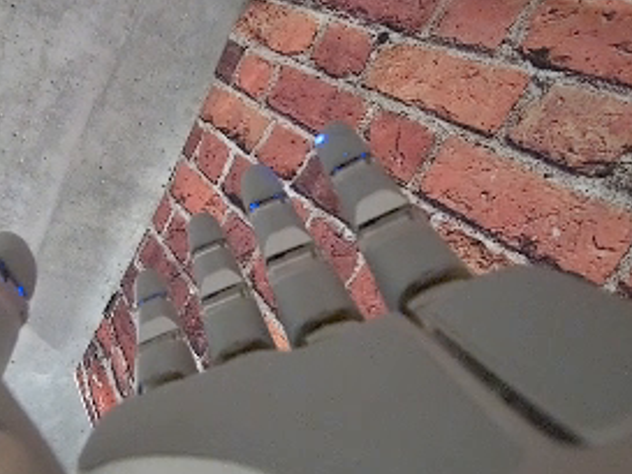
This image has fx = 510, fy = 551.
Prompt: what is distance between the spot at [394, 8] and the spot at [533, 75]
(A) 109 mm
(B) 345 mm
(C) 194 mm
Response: C

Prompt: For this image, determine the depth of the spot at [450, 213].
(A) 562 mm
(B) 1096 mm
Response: A

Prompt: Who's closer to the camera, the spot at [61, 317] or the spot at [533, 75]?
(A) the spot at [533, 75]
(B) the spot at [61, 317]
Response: A

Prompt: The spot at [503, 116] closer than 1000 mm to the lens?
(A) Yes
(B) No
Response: A

